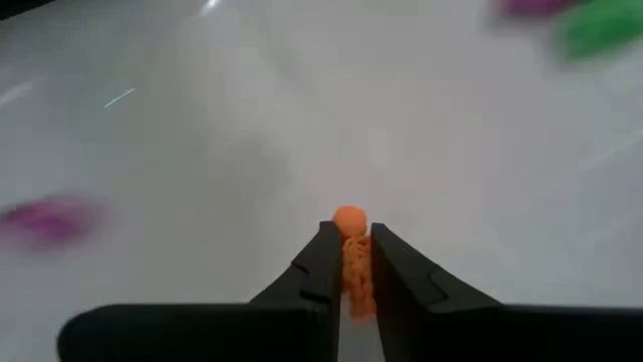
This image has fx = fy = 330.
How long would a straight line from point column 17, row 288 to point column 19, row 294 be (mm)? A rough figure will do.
3
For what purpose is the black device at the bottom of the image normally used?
It is normally used to grasp and hold objects.
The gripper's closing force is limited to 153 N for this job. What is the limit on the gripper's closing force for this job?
153 N.
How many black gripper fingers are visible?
Two fingers.
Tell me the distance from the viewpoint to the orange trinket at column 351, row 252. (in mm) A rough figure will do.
100
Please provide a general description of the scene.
The view looks down past a dark gripper toward a pale, smooth surface that is out of focus. Something small lies between the fingertips, and a few blurred, brightly coloured items are visible near the edges of the image.
